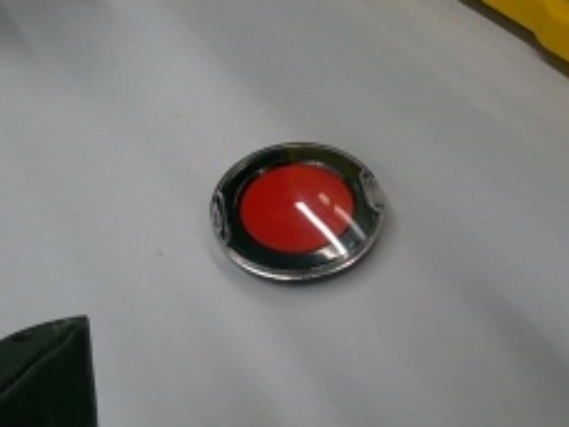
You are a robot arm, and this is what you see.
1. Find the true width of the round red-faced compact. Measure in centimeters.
6.1
